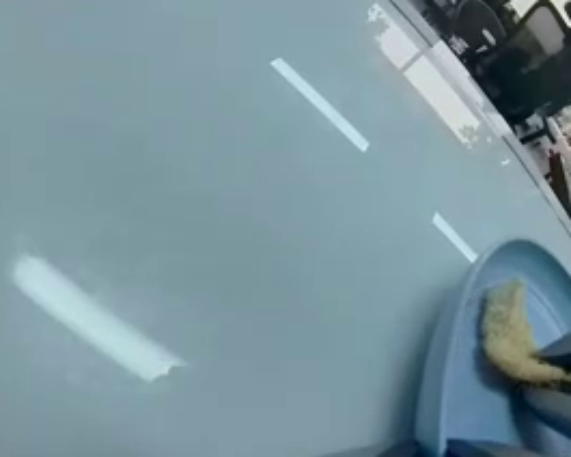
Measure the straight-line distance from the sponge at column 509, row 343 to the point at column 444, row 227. 8.4 cm
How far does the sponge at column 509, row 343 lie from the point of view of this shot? 13.6 cm
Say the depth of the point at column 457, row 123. 26.9 cm
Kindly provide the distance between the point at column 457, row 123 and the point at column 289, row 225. 22.2 cm
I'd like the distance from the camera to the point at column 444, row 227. 18.8 cm
